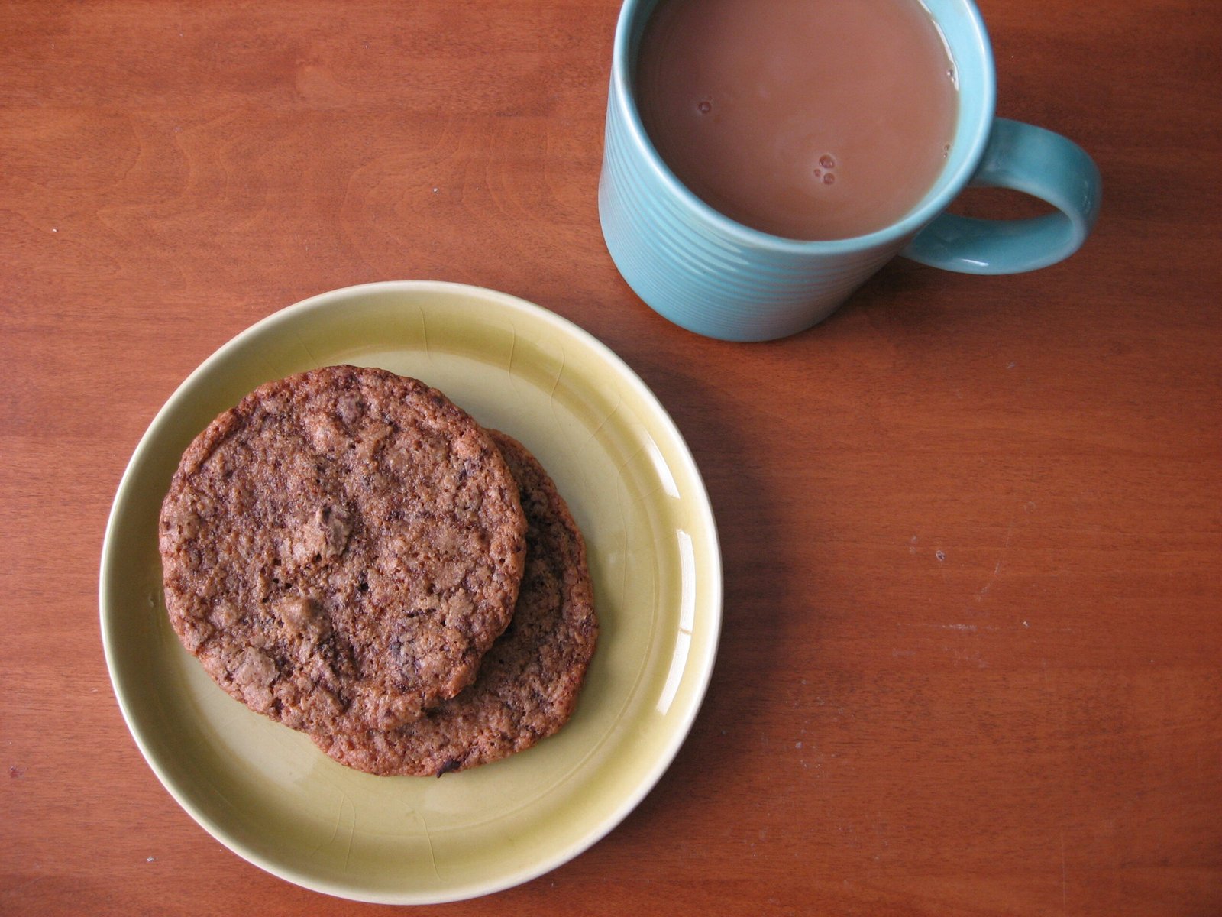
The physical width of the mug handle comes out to 1.2 inches.
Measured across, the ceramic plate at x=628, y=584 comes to 7.0 inches.
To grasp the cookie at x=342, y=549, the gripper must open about 4.0 inches.
